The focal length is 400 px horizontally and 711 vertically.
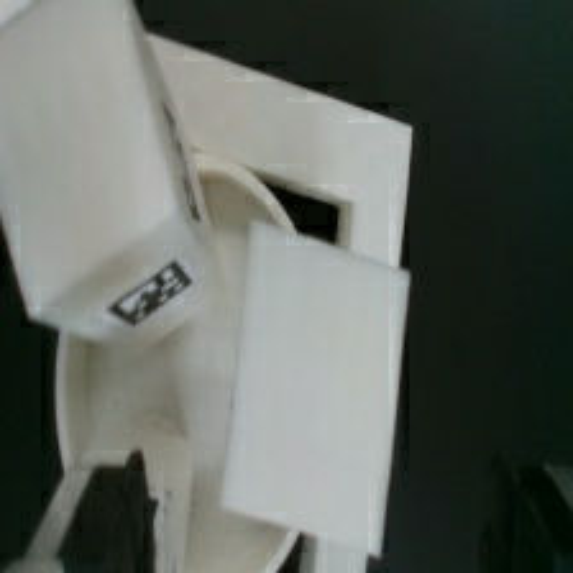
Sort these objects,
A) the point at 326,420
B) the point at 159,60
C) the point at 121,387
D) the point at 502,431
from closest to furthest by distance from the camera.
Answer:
1. the point at 326,420
2. the point at 159,60
3. the point at 121,387
4. the point at 502,431

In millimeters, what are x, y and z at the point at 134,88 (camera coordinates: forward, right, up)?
(88, -34, 24)

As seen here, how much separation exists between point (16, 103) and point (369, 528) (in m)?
0.092

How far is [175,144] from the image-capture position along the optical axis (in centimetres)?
10.9

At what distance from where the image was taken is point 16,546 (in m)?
0.177

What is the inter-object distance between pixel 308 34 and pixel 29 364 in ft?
0.481

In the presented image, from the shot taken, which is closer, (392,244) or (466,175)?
(392,244)

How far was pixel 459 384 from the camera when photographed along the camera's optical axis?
0.626ft

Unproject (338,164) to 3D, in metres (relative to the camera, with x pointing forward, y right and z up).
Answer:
(0.154, 0.018, 0.025)

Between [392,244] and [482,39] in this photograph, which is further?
[482,39]

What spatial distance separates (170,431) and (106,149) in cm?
8.7

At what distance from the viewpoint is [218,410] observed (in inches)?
6.94

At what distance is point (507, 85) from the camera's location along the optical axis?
189 millimetres

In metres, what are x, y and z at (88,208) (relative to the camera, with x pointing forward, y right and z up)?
(0.089, -0.044, 0.009)

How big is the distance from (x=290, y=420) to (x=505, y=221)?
0.489ft

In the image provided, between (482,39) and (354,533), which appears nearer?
(354,533)

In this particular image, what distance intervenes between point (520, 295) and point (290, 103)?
4.85 inches

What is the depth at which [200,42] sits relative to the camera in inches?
6.99

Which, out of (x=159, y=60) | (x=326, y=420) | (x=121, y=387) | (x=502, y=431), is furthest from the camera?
(x=502, y=431)

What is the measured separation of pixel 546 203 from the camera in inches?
7.56

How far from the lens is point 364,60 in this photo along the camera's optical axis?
0.183 meters

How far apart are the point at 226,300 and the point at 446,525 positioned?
119mm

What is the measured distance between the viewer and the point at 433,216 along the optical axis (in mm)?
188
